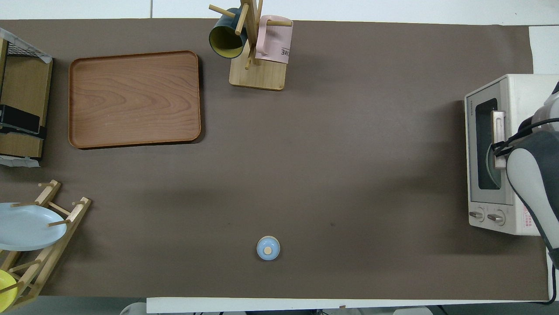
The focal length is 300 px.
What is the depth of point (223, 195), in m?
0.842
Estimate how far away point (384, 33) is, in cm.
88.5
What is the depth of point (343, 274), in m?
0.822
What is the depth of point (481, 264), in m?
0.830
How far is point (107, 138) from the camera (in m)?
0.849
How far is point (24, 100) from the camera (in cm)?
84.9
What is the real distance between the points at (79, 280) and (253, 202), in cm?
51.6
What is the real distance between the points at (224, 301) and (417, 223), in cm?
57.7
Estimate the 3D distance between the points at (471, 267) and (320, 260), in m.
0.419
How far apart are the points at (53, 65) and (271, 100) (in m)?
0.648
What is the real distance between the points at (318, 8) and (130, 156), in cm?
69.6
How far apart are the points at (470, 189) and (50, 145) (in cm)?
118.1
